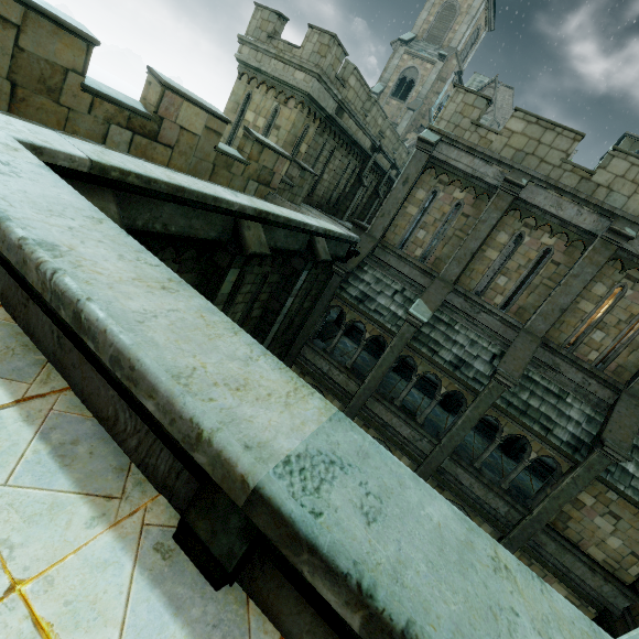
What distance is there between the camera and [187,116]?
28.5ft

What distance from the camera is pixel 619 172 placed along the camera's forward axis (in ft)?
33.9

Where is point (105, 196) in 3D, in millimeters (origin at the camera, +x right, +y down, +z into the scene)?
(-2617, -1505, 4199)

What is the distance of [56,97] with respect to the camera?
20.9 feet

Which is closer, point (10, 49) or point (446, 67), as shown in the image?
point (10, 49)

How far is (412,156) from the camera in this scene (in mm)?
12619

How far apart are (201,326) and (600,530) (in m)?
13.9

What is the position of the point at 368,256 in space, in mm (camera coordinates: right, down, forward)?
(1918, -2521, 13861)

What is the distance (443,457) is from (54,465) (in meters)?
12.5

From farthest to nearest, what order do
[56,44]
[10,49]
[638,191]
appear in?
1. [638,191]
2. [56,44]
3. [10,49]

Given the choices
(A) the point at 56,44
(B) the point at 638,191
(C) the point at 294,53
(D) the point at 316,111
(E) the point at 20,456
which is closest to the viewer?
(E) the point at 20,456

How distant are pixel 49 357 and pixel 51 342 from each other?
0.33 ft

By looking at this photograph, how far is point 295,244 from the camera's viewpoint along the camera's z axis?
918cm

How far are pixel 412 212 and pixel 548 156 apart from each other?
171 inches

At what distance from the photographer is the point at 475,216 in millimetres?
12242

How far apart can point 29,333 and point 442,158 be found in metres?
13.1

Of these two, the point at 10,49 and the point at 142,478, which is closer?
the point at 142,478

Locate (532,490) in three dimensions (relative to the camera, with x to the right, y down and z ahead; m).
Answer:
(8.79, 7.04, 14.99)

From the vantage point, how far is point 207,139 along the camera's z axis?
31.3ft

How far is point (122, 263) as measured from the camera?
7.26 ft

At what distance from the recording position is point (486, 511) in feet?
38.9

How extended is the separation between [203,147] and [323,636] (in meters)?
10.7

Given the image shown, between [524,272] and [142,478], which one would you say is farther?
[524,272]
